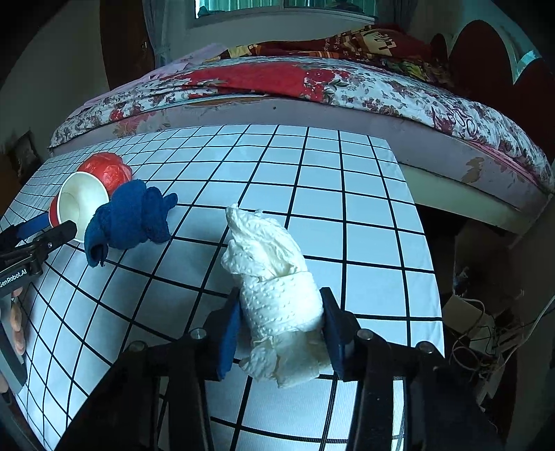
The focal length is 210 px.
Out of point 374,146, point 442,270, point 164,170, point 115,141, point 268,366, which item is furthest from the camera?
point 442,270

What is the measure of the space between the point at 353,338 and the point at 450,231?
2.592ft

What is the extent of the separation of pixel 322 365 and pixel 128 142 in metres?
0.473

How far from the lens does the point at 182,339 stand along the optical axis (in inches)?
2.79

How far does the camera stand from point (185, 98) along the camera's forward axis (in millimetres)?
334

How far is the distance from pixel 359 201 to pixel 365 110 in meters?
0.229

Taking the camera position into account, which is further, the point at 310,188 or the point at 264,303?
the point at 310,188

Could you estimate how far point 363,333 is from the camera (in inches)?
2.87

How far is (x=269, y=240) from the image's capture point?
95 mm

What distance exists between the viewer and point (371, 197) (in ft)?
0.595

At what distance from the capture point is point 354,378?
61 millimetres

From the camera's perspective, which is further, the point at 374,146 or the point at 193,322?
the point at 374,146

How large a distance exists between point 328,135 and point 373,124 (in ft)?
0.395

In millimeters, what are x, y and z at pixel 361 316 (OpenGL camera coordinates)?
(49, -46, -115)

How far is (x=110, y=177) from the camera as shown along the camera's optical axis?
0.179m

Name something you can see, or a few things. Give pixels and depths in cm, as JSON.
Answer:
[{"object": "white tissue wad", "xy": [277, 295], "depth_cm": 8.8}]

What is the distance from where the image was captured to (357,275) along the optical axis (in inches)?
5.25

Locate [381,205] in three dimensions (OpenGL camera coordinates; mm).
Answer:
(92, 30, -175)
